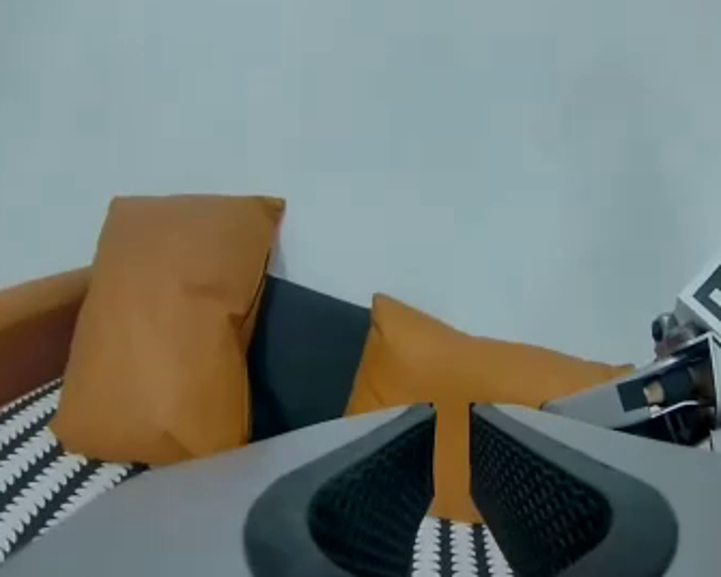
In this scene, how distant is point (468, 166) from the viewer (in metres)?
0.61

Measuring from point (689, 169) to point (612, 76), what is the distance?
313mm

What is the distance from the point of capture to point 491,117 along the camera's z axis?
0.57 meters

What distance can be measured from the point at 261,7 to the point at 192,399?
0.78 meters

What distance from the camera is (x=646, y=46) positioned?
1.420 feet

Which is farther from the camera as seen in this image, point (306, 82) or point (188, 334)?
point (306, 82)

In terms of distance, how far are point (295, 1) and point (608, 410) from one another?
87.9 centimetres

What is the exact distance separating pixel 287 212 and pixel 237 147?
0.602ft

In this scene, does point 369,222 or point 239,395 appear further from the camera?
point 369,222

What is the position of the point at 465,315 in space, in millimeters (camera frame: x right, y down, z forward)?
(229, 64, 696)

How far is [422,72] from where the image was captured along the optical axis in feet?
1.88

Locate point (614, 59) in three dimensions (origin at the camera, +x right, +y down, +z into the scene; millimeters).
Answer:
(538, -512, 466)

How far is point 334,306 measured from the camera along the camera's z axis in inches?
28.18

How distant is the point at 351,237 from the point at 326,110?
0.27 metres

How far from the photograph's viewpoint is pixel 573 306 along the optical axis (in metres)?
0.65

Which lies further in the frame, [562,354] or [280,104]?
[280,104]

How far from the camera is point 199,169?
2.356 ft

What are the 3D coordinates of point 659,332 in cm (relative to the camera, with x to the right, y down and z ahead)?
(24.3, 4.6, 19.9)

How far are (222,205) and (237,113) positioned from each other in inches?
8.82

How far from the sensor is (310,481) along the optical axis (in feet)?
0.24

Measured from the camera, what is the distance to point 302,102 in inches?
25.07
